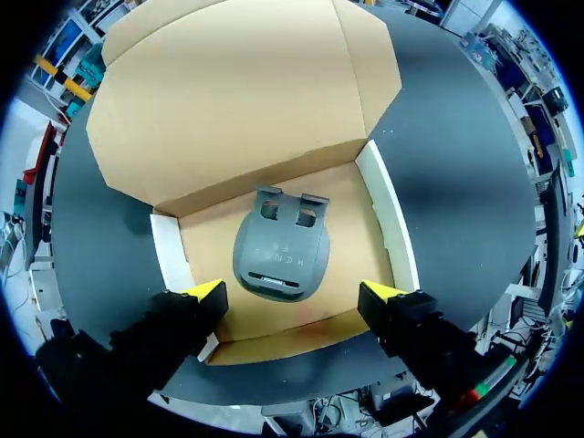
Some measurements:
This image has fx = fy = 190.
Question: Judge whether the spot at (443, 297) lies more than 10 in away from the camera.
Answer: no

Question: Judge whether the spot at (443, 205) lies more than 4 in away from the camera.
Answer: yes

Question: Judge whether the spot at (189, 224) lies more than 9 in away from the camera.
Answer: no

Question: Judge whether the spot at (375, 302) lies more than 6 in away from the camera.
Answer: no

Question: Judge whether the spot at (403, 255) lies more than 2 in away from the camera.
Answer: yes

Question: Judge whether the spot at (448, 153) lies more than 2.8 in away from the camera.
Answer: yes

